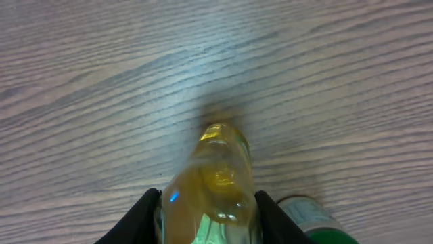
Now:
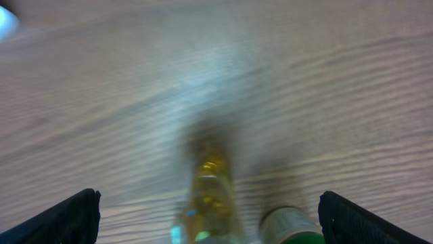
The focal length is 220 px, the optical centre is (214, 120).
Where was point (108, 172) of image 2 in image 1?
[93, 153]
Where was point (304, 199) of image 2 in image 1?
[319, 188]
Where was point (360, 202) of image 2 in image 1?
[383, 193]
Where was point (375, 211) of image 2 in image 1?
[399, 203]
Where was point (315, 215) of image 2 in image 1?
[331, 205]
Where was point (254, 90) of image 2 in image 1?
[267, 59]
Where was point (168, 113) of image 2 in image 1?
[163, 85]
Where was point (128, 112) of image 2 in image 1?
[116, 83]
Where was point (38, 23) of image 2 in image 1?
out of view
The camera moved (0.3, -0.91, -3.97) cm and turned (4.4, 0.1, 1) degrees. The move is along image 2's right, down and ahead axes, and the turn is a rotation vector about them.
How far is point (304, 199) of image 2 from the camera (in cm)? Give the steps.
In image 1: (319, 188)
Lens distortion: small
With the camera's turn undone = (319, 188) rotated by (-4.4, -0.1, -1) degrees = (323, 205)
Parallax in x = 323 - 304 = 19 px
Pixels from centre = 323 - 214 = 109 px
Depth = (focal length * move right - pixels from centre * move ahead) / parallax = (220 * 0.3 - 109 * (-3.97)) / 19 = (66 - (-432.73)) / 19 = 498.73 / 19 = 26.2 cm
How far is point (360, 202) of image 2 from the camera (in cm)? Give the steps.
In image 1: (383, 193)
Lens distortion: small
With the camera's turn undone = (383, 193) rotated by (-4.4, -0.1, -1) degrees = (389, 209)
Parallax in x = 389 - 360 = 29 px
Pixels from centre = 389 - 214 = 175 px
Depth = (focal length * move right - pixels from centre * move ahead) / parallax = (220 * 0.3 - 175 * (-3.97)) / 29 = (66 - (-694.75)) / 29 = 760.75 / 29 = 26.2 cm
